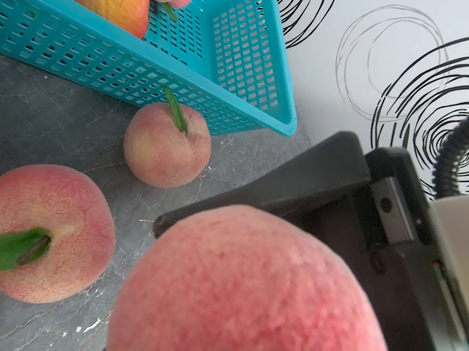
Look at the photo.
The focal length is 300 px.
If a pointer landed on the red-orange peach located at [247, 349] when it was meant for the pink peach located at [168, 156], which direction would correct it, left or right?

left

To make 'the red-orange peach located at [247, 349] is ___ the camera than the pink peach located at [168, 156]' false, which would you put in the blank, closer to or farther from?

farther from

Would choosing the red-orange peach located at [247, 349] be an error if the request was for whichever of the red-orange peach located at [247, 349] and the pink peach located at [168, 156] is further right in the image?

no

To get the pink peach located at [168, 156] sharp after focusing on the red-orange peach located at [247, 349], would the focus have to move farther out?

yes

